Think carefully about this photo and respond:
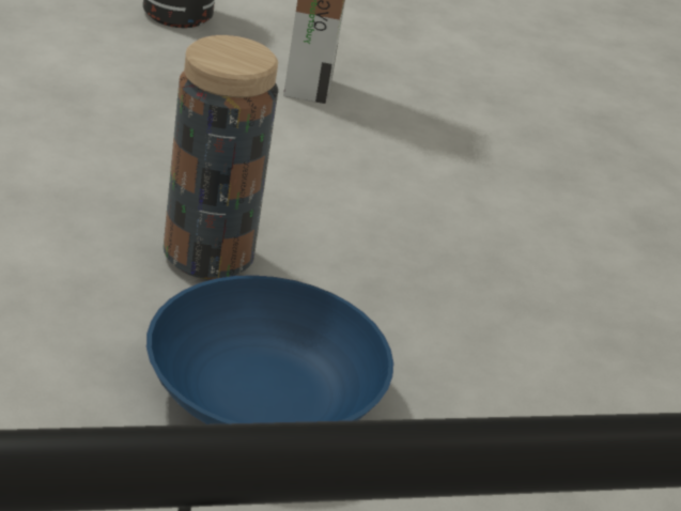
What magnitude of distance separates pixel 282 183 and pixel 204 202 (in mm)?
159

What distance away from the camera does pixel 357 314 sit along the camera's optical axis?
791mm

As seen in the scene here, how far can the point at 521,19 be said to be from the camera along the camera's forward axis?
128.7 cm

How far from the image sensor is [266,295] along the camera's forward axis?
0.806m

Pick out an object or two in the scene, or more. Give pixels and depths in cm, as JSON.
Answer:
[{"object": "bowl", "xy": [268, 353], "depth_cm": 79.4}, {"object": "jar", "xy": [220, 155], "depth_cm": 79.5}]

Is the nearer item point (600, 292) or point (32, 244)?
point (32, 244)

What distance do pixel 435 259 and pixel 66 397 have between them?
0.292 m

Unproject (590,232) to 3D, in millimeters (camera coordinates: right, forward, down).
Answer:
(184, 977, -17)

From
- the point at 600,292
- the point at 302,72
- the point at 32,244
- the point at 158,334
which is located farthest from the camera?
the point at 302,72

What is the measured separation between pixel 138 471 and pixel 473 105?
899 millimetres

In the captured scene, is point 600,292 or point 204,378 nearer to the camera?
point 204,378

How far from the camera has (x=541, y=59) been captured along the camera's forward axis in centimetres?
121.8

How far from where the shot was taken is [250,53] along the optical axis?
79.5 centimetres

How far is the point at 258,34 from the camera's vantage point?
1.168 m

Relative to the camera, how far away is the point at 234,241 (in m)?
0.835

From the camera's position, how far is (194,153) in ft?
2.622

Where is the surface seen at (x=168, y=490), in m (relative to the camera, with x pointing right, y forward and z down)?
(-0.033, 0.250, 0.045)

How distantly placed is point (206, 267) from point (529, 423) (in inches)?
22.90
